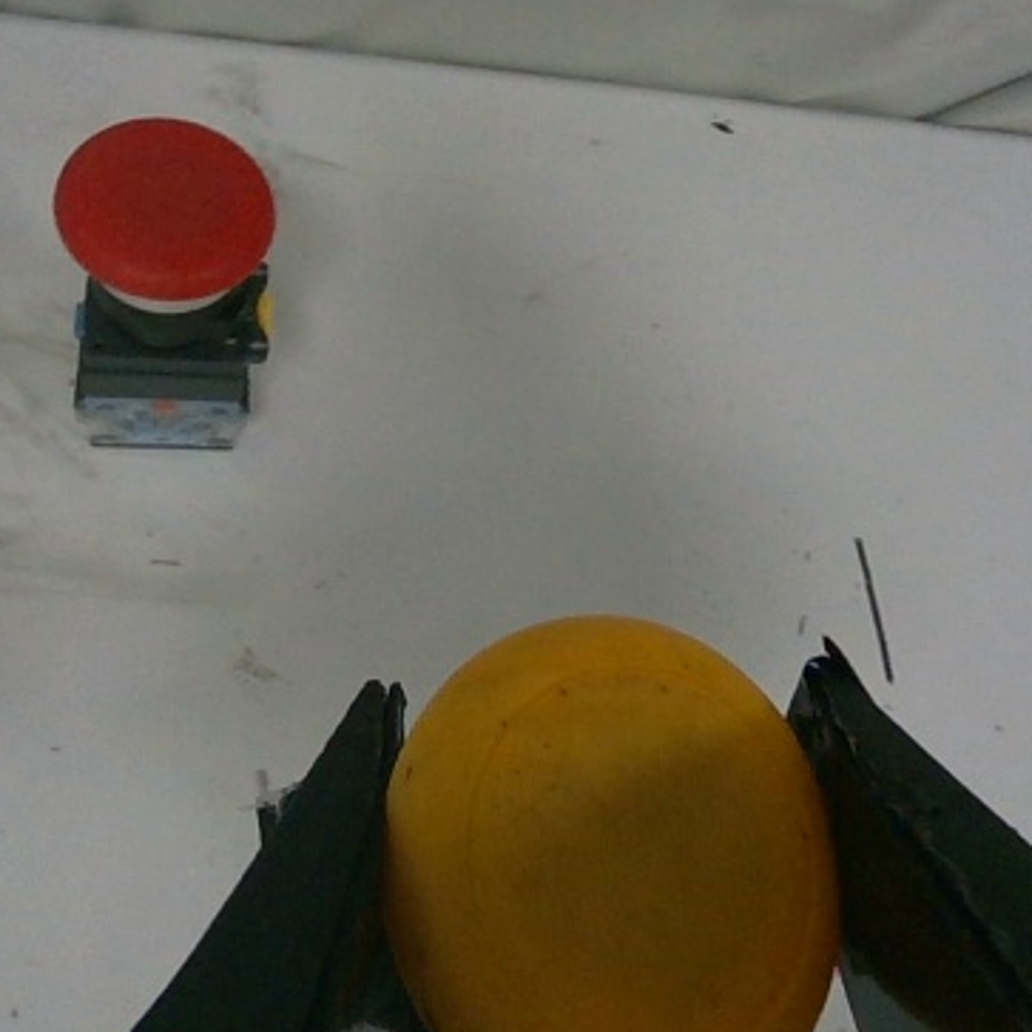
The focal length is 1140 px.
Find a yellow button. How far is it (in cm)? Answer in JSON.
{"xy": [615, 905], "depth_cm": 7.8}
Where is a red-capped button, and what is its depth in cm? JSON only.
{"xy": [166, 214], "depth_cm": 19.9}
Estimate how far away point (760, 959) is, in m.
0.078
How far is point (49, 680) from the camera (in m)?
0.231
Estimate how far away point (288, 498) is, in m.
0.260
